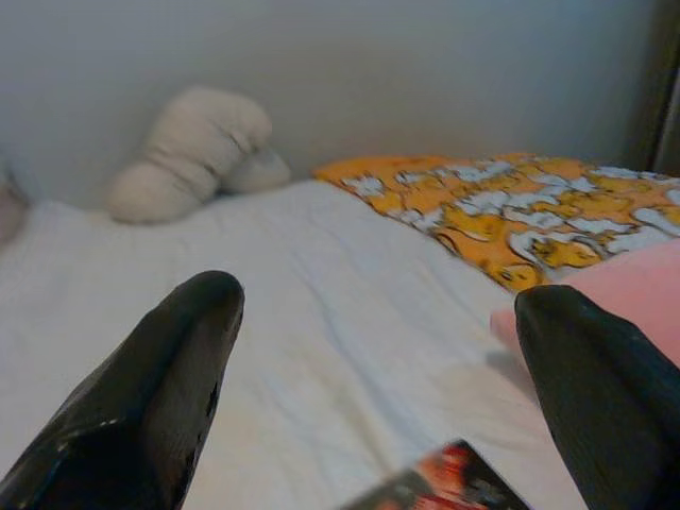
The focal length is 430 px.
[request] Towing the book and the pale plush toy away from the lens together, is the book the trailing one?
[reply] yes
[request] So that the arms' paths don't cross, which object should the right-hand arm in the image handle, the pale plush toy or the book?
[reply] the book
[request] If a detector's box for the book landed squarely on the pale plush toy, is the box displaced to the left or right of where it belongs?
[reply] left
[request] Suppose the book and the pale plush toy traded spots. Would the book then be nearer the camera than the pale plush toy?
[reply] no
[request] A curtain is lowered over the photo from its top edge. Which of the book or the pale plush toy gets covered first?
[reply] the pale plush toy
